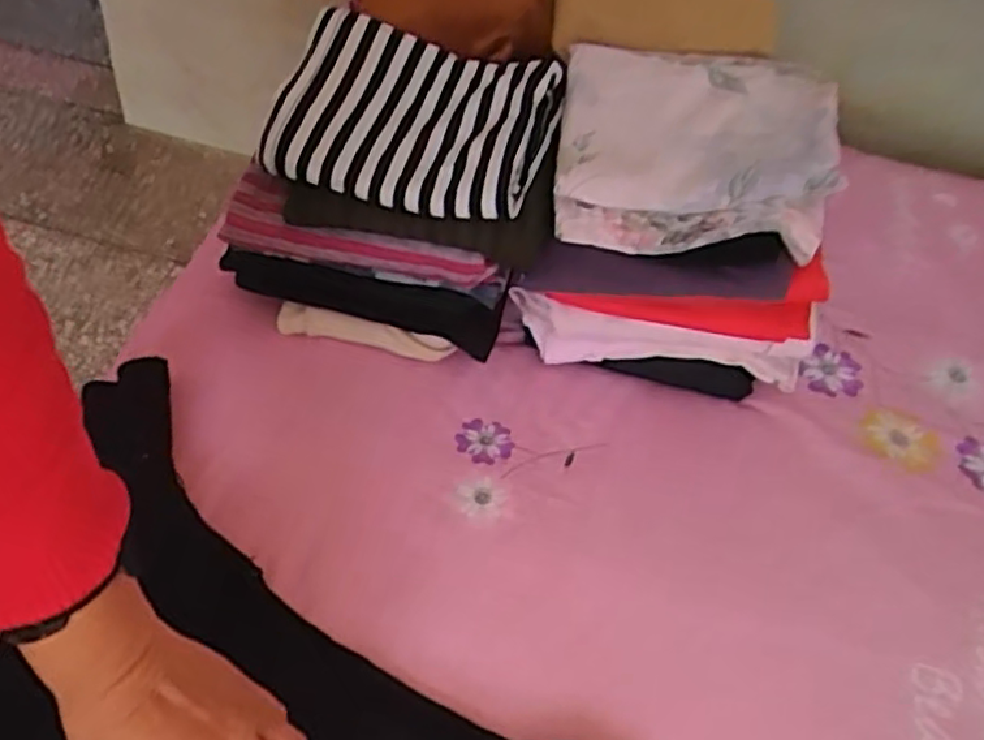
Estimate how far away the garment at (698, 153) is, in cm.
67.1
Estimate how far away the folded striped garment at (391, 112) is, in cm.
67.9
